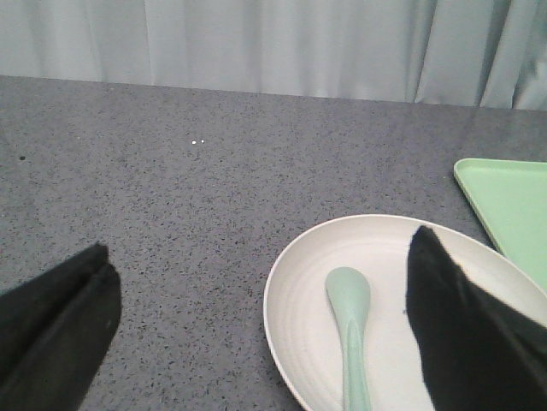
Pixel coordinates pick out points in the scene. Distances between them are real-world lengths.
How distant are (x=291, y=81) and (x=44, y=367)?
67.3 centimetres

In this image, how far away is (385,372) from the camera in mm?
302

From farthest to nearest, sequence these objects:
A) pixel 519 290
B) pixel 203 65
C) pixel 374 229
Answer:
pixel 203 65
pixel 374 229
pixel 519 290

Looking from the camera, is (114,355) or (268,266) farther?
(268,266)

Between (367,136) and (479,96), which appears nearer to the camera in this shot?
(367,136)

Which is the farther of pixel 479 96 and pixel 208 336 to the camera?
pixel 479 96

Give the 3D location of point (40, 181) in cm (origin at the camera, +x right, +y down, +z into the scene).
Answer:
(-26.0, -0.5, 47.0)

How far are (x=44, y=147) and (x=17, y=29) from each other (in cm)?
26.5

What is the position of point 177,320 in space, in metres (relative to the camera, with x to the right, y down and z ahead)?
(-0.076, 0.105, 0.329)

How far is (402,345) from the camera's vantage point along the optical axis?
32.1 cm

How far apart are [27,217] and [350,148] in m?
0.39

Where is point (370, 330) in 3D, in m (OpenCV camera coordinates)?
(0.075, 0.113, 0.330)

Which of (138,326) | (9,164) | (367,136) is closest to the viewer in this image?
(138,326)

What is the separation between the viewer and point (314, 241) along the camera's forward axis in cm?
37.8

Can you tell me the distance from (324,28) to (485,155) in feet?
0.99

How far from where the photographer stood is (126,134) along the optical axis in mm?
567

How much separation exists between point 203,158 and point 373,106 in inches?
12.49

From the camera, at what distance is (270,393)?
0.939 feet

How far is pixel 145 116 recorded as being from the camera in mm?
616

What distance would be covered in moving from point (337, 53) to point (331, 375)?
1.698 ft

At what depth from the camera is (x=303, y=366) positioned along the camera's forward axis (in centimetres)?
29.7

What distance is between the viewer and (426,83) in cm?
69.8

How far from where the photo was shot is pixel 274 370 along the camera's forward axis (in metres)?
0.30
